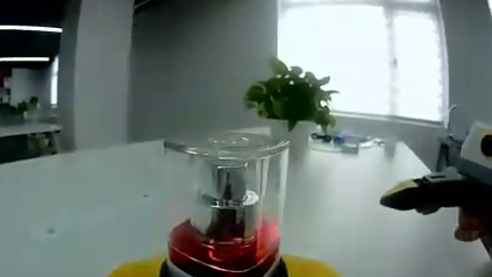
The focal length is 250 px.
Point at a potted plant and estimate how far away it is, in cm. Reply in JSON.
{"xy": [291, 97], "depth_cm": 84.2}
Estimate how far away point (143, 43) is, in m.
3.33
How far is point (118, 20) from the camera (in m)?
2.42
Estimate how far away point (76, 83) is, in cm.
220.5
